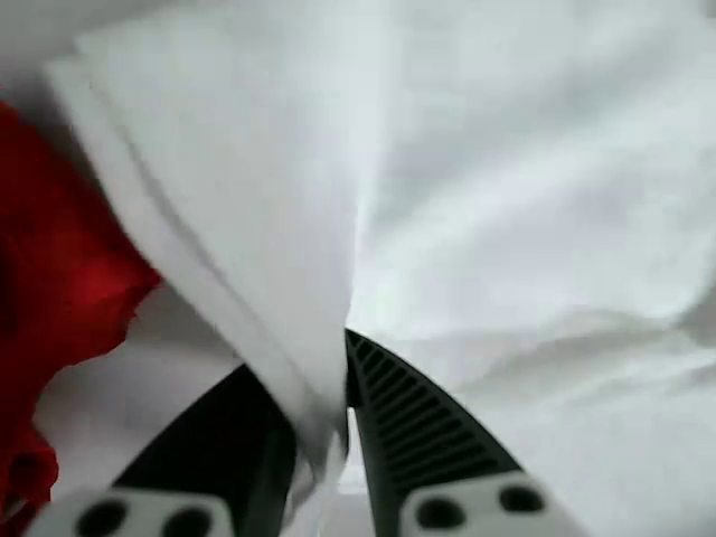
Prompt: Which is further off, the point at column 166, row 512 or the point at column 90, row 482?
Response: the point at column 90, row 482

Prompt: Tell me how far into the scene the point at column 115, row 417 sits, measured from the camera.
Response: 7.3 in

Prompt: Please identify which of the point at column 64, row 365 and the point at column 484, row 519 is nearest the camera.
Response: the point at column 484, row 519

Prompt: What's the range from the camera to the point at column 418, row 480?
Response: 3.7 in

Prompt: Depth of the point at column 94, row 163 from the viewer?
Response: 5.4 in

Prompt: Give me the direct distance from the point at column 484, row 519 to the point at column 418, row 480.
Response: 0.6 in

